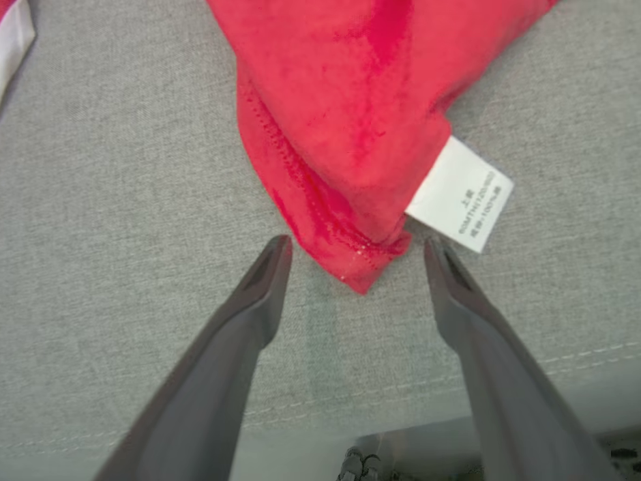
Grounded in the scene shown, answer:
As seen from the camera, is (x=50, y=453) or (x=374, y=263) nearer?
(x=374, y=263)

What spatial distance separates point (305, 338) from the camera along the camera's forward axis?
13.1 cm

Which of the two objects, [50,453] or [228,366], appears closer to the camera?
[228,366]

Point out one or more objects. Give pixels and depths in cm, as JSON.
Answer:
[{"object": "white label", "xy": [460, 194], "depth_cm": 10.0}]

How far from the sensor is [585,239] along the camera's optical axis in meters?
0.114

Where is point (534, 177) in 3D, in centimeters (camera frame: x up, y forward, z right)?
(2.4, 11.7, 8.0)

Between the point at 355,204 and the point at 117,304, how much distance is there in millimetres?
112

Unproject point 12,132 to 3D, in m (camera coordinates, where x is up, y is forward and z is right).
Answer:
(0.054, 0.168, -0.152)

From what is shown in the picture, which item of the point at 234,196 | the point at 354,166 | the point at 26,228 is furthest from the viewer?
the point at 26,228

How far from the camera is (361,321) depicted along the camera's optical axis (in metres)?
0.128

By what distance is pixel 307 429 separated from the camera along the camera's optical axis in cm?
12.8

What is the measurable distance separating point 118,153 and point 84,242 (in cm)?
4.1

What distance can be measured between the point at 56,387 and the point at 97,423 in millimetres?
25

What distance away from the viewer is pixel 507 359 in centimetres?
6.4

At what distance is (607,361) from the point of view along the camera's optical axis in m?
0.113

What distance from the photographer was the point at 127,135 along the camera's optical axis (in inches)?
6.00

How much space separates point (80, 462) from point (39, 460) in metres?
0.022

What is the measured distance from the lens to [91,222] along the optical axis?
0.498ft
